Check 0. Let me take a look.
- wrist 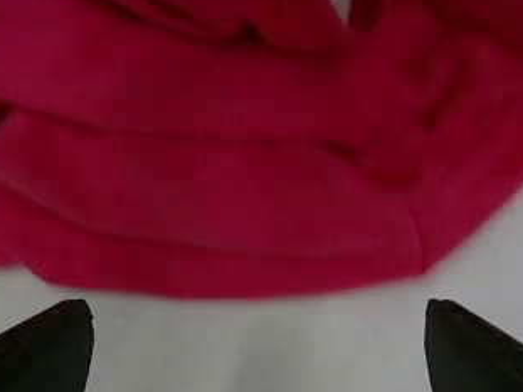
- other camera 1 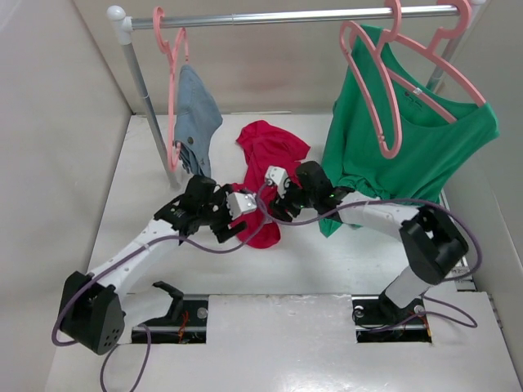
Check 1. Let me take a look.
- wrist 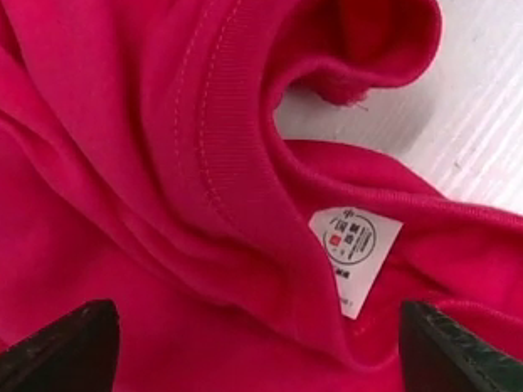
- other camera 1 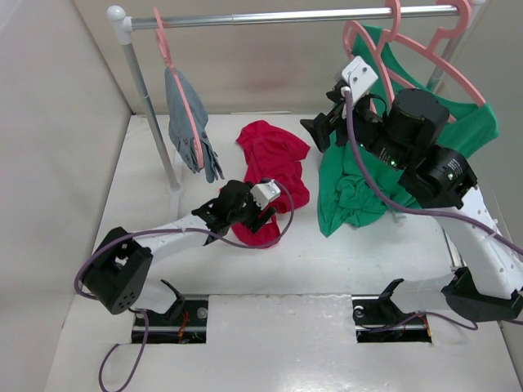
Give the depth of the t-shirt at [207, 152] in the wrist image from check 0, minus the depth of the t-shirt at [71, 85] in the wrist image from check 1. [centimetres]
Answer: 4.2 cm
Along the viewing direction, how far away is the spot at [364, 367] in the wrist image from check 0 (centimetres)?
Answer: Around 23.7 cm
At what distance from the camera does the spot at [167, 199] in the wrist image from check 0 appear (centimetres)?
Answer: Around 22.6 cm
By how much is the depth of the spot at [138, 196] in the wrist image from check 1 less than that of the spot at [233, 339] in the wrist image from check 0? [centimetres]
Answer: 7.5 cm
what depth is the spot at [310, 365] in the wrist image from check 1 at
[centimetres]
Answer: Around 18.8 cm
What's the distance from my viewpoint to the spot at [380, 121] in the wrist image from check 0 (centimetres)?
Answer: Around 22.2 cm
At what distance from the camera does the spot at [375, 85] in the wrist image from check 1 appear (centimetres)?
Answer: Around 17.0 cm
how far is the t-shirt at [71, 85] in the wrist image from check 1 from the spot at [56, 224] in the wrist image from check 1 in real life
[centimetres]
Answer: Around 3.9 cm
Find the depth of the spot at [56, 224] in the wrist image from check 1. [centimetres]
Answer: Around 18.8 cm
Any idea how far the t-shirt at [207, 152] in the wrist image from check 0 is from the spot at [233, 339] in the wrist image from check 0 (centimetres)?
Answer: Around 7.4 cm
